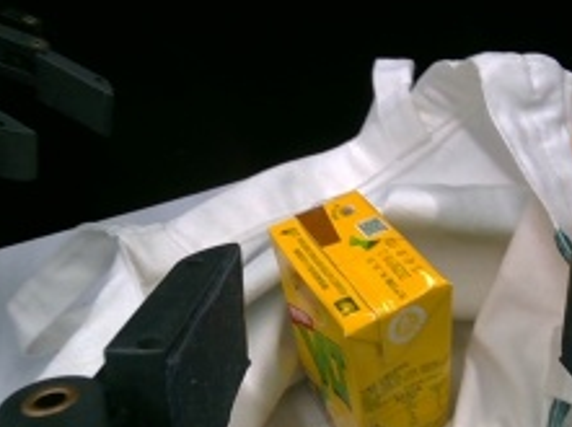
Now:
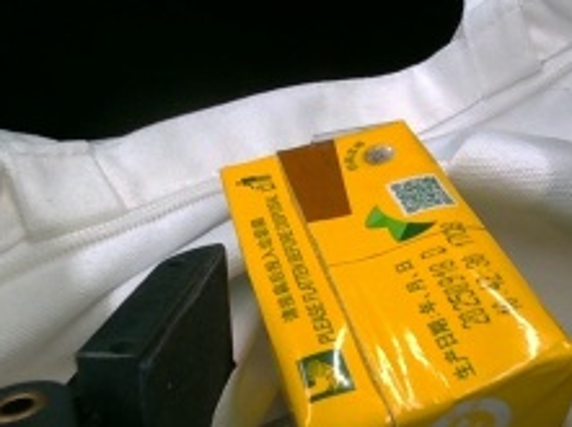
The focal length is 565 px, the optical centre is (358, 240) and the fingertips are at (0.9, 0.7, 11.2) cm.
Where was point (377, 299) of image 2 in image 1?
[361, 274]
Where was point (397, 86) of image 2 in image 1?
[338, 158]
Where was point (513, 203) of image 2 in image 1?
[420, 224]
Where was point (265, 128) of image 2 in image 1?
[261, 198]
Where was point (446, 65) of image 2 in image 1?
[370, 141]
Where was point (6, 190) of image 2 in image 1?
[129, 257]
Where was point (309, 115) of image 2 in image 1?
[286, 185]
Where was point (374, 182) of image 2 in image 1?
[348, 224]
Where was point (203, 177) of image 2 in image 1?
[233, 234]
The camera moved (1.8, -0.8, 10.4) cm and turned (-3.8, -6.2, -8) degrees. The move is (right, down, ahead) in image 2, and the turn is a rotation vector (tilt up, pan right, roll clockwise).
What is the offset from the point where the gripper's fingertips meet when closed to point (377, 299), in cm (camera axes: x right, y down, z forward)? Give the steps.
In image 1: (361, 274)
Lens distortion: small
With the camera's turn undone = (361, 274) rotated by (3.8, 6.2, 8) degrees = (420, 241)
Shift in y = 241 − 299 = -58 px
Pixels from centre = 241 − 240 = 1 px
Depth = (focal length × move down − pixels from centre × move ahead) / shift = (565 × (-0.8) − 1 × 10.4) / (-58) = (-452 − 10.4) / (-58) = -462.4 / (-58) = 8.0 cm
Right of the camera = (x − centre x) × depth / focal length = (377 − 358) × 8.0 / 565 = 0.3 cm
Down from the camera = (y − centre y) × depth / focal length = (299 − 240) × 8.0 / 565 = 0.8 cm
Offset = (right, down, depth) − fingertips = (0.3, 0.8, 8.0) − (0.9, 0.7, 11.2) = (-0.6, 0.1, -3.2) cm
Between the fingers? maybe
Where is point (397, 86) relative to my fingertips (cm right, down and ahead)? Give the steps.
In image 1: (338, 158)
Lens distortion: small
With the camera's turn undone = (338, 158) rotated by (3.8, 6.2, 8) degrees = (414, 121)
Shift in y = 121 − 86 = 35 px
Pixels from centre = 121 − 240 = -119 px
Depth = (focal length × move down − pixels from centre × move ahead) / shift = (565 × (-0.8) − (-119) × 10.4) / 35 = (-452 − (-1237.6)) / 35 = 785.6 / 35 = 22.4 cm
Right of the camera = (x − centre x) × depth / focal length = (397 − 358) × 22.4 / 565 = 1.5 cm
Down from the camera = (y − centre y) × depth / focal length = (86 − 240) × 22.4 / 565 = -6.1 cm
Offset = (right, down, depth) − fingertips = (1.5, -6.1, 22.4) − (0.9, 0.7, 11.2) = (0.6, -6.8, 11.2) cm
Between the fingers? no
